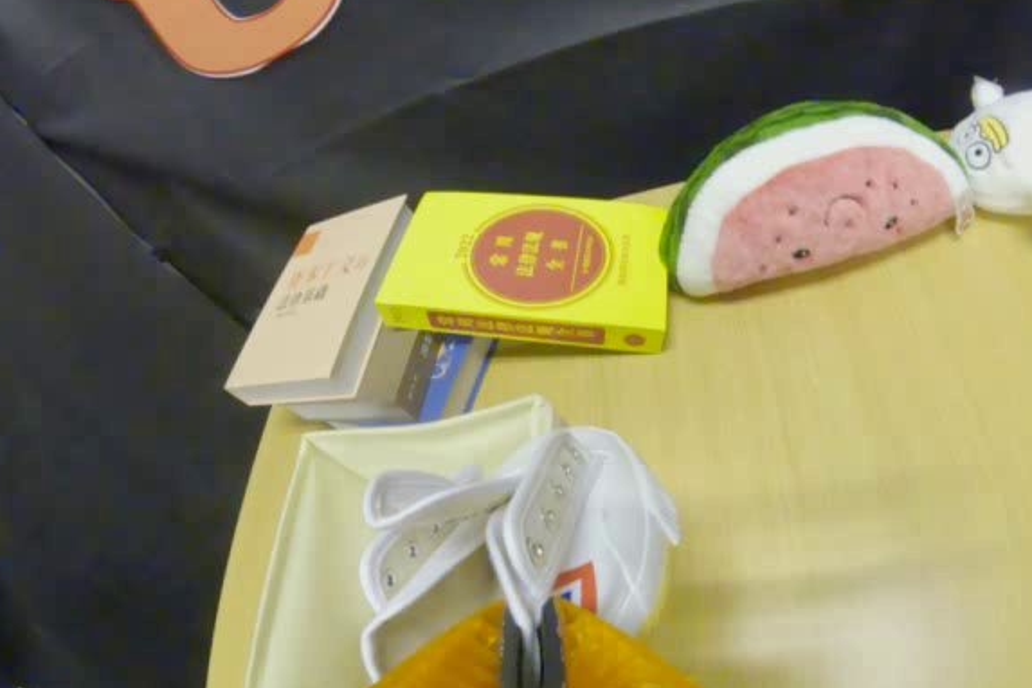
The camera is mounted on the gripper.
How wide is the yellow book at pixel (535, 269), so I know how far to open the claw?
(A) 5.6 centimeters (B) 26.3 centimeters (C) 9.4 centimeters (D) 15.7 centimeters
B
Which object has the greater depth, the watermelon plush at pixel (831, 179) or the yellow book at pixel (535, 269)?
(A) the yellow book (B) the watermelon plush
A
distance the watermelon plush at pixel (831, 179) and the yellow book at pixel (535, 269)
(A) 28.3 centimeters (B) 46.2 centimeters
A
